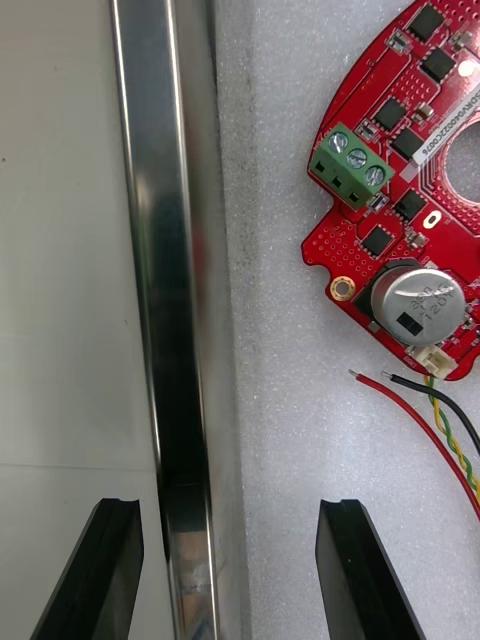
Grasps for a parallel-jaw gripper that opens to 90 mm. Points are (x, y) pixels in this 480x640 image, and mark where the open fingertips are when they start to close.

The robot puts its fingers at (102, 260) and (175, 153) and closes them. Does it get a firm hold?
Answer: No

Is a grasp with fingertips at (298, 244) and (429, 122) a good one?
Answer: Yes

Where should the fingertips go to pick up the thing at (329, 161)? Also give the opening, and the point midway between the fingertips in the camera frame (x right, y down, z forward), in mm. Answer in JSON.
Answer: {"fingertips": [[296, 224], [402, 113]], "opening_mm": 32, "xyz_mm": [26, -33, 88]}

